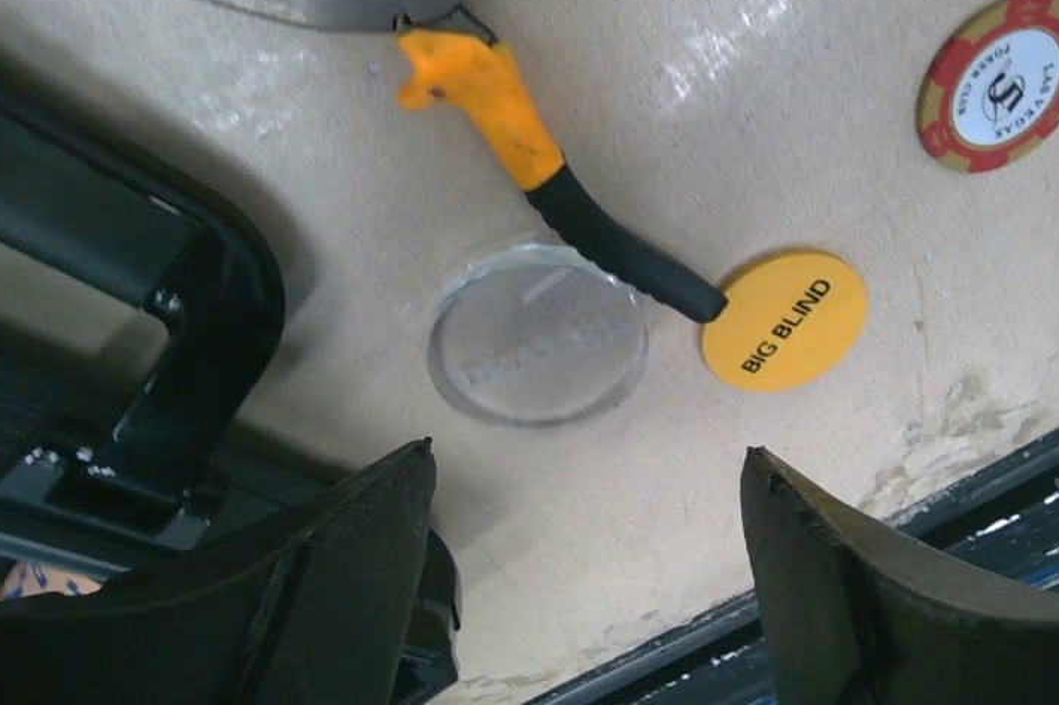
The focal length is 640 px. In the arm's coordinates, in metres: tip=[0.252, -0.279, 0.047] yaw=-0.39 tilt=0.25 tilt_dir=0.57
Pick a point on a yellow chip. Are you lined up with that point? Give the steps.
Yellow chip: at (786, 328)
Going straight down, the gripper lands at: (574, 362)
Error right in the picture ≈ 0.060 m
Error up in the picture ≈ 0.007 m
Picture right, in the arm's axes = (cos(yaw), sin(yaw)) = (cos(-0.39), sin(-0.39)) = (0.925, -0.380)
Picture up, in the arm's axes = (-sin(yaw), cos(yaw)) = (0.380, 0.925)
Move = error right × picture right + error up × picture up = 0.060 × (0.925, -0.380) + 0.007 × (0.380, 0.925) = (0.058, -0.016) m
Goal = tip + move = (0.252, -0.279) + (0.058, -0.016) = (0.310, -0.295) m
Length of the move = √(0.058² + (-0.016)²) = 0.060 m
Lined up (within 0.02 m)? 0.060 ≥ 0.02, so no
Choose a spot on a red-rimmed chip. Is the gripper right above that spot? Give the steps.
Red-rimmed chip: at (1010, 67)
Going straight down, the gripper lands at: (574, 362)
Error right in the picture ≈ 0.101 m
Error up in the picture ≈ 0.076 m
Picture right, in the arm's axes = (cos(yaw), sin(yaw)) = (cos(-0.39), sin(-0.39)) = (0.925, -0.380)
Picture up, in the arm's axes = (-sin(yaw), cos(yaw)) = (0.380, 0.925)
Move = error right × picture right + error up × picture up = 0.101 × (0.925, -0.380) + 0.076 × (0.380, 0.925) = (0.122, 0.032) m
Goal = tip + move = (0.252, -0.279) + (0.122, 0.032) = (0.374, -0.247) m
Length of the move = √(0.122² + 0.032²) = 0.126 m
Lined up (within 0.02 m)? 0.126 ≥ 0.02, so no
